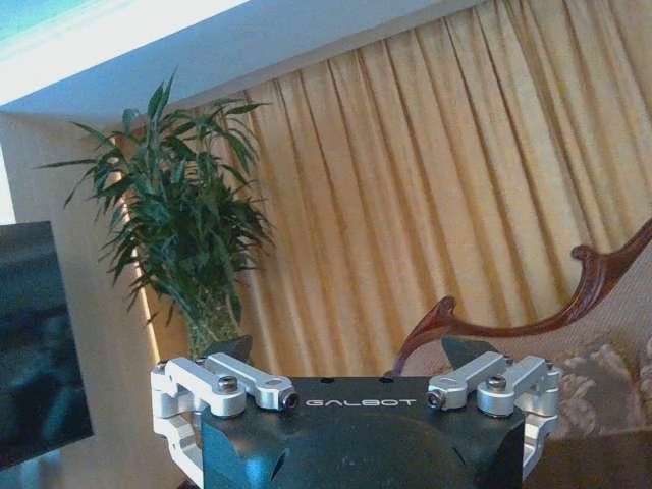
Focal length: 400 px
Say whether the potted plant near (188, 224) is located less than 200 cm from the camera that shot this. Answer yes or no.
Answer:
yes
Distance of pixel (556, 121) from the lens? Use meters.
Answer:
2.086 m
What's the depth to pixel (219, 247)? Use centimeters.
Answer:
168.6 cm
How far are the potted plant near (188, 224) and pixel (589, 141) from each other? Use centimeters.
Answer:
203.6 cm
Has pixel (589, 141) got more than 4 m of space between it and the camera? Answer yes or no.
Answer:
no
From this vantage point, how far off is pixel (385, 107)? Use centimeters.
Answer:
228.8 cm
